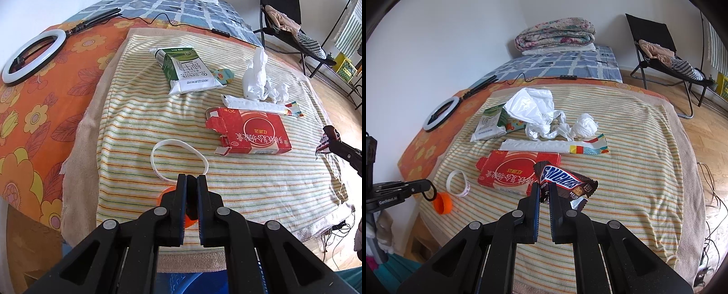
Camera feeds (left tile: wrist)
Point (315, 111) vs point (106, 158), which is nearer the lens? point (106, 158)
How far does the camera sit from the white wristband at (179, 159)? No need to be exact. 21 cm
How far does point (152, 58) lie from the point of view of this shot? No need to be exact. 30 cm
